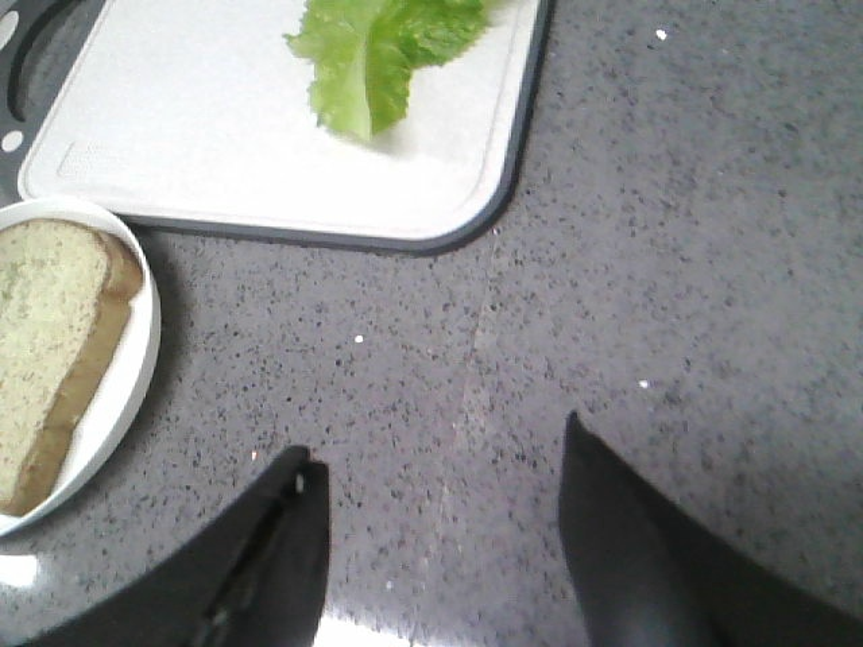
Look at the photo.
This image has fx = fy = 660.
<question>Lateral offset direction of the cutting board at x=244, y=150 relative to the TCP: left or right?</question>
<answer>Left</answer>
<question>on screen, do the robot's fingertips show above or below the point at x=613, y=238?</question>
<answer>Below</answer>
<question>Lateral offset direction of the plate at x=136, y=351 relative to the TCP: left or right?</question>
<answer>Left</answer>
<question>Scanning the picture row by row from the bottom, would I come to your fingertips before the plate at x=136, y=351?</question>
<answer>Yes</answer>
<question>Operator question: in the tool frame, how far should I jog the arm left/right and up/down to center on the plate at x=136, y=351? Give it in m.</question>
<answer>Left 0.146 metres / down 0.063 metres</answer>
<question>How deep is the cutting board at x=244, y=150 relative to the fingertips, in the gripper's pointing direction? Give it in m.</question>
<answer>0.277 metres</answer>
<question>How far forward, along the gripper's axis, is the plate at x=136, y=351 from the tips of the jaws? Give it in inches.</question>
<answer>7.8 inches</answer>
